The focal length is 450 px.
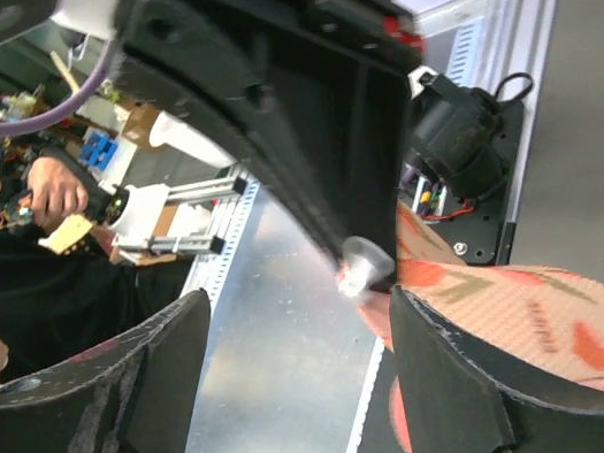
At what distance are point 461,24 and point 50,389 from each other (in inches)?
27.00

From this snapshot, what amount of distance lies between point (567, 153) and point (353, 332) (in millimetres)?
298

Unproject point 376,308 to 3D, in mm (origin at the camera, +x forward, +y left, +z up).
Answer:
(167, -28, -31)

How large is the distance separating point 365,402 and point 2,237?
0.80 m

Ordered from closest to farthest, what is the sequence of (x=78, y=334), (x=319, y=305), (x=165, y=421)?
(x=165, y=421)
(x=319, y=305)
(x=78, y=334)

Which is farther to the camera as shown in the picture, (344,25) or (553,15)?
(553,15)

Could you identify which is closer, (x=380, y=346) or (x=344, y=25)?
(x=344, y=25)

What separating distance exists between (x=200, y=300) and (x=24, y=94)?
15.595ft

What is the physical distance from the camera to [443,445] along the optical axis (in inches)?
3.51

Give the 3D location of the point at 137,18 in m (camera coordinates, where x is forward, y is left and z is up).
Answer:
(0.126, 0.045, 0.057)

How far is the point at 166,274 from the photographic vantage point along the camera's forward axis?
3.259 ft

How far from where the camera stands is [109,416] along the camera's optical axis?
0.07m

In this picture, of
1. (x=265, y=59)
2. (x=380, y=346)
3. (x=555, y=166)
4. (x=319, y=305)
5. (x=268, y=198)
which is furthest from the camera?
(x=268, y=198)

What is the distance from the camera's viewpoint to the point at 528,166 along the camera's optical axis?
465mm

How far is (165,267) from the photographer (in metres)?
1.01

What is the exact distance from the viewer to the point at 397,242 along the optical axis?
0.17 meters

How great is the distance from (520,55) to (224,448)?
24.53 inches

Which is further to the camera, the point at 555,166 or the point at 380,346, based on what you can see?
the point at 380,346

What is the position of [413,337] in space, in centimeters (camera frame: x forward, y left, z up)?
(11.4, -2.9, -2.8)

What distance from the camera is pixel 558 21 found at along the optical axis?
518mm

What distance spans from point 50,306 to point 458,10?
0.92 metres

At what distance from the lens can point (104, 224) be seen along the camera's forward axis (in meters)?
1.00

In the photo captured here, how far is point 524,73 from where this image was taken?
489 millimetres
